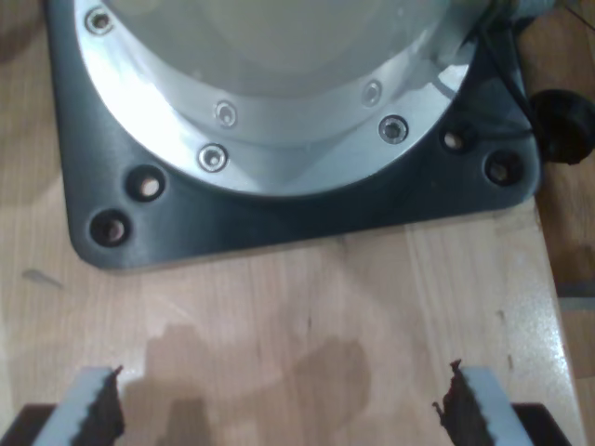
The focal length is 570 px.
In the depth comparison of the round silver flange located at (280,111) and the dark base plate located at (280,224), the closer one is the round silver flange.
